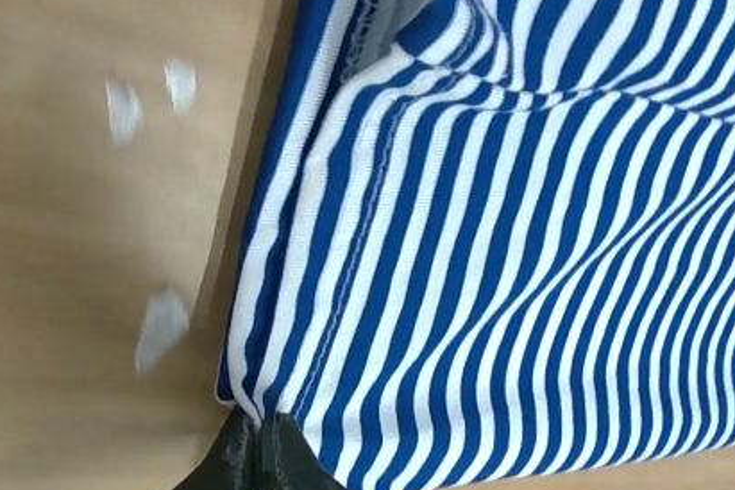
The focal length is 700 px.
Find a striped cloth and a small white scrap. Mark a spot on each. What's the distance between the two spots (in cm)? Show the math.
Striped cloth: pixel (548, 228), depth ≈ 16.4 cm
Small white scrap: pixel (165, 313), depth ≈ 13.4 cm
Difference in the image plane ≈ 8.7 cm
Depth difference = 16.4 - 13.4 = 3.0 cm
Total distance = sqrt(difference in the image plane^2 + depth difference^2) = sqrt(8.7^2 + 3.0^2) = 9.2 cm
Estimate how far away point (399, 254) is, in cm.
14.9
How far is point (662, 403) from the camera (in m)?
0.225
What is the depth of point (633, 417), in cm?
21.9
